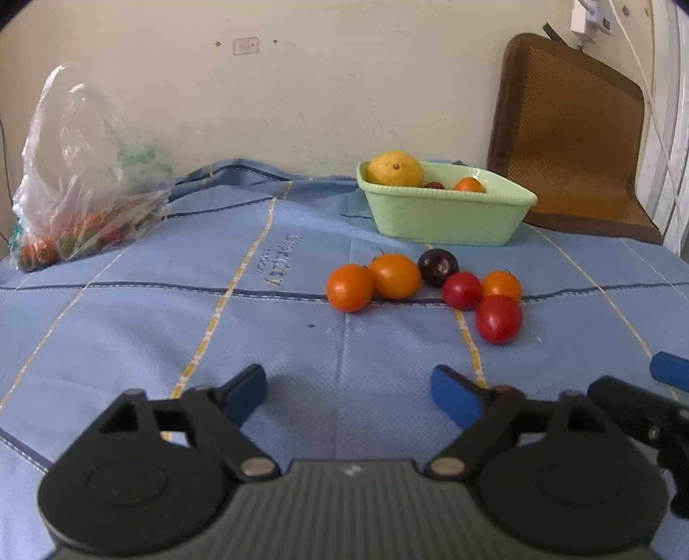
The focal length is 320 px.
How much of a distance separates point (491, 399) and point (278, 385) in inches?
3.97

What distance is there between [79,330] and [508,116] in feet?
1.778

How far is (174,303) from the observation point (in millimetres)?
202

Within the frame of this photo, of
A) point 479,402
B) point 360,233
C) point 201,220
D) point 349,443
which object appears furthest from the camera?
point 201,220

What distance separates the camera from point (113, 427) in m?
0.066

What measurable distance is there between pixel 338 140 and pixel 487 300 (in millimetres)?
324

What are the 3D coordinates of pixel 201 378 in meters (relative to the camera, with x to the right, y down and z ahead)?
(-0.080, 0.043, 0.153)

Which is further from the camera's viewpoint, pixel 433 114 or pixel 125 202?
pixel 433 114

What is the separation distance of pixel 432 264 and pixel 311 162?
0.926ft

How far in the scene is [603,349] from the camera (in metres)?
0.168

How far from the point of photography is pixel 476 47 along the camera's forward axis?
0.319 m

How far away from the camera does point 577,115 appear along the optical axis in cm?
35.2

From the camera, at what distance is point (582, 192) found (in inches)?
16.37

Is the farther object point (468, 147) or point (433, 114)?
point (468, 147)

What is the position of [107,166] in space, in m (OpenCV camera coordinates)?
(-0.290, -0.153, 0.272)

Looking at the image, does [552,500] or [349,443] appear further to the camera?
[349,443]

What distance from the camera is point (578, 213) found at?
37.9 cm

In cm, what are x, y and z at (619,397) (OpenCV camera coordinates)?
(9.2, 3.5, 7.8)

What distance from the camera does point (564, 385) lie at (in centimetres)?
14.8

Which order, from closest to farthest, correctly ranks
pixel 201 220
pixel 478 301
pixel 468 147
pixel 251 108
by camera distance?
pixel 478 301 → pixel 201 220 → pixel 251 108 → pixel 468 147

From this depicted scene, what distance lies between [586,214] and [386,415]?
0.450 metres

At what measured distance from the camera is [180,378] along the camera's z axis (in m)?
0.151

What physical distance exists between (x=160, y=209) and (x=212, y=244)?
14.5 centimetres
